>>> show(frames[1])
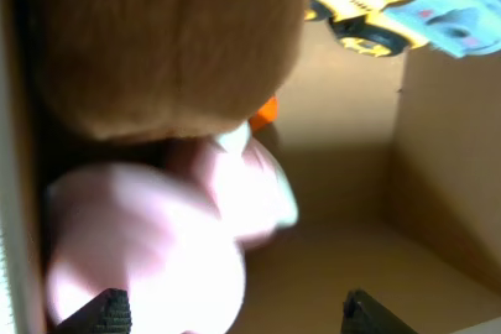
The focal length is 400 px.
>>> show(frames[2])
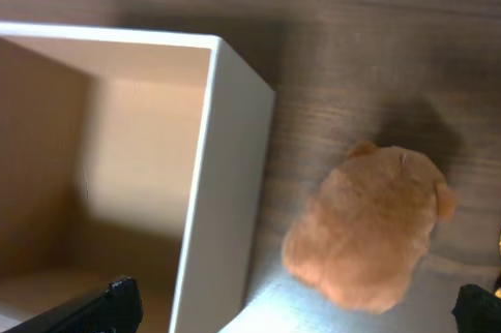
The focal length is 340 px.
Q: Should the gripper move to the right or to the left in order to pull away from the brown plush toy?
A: left
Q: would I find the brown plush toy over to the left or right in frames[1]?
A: left
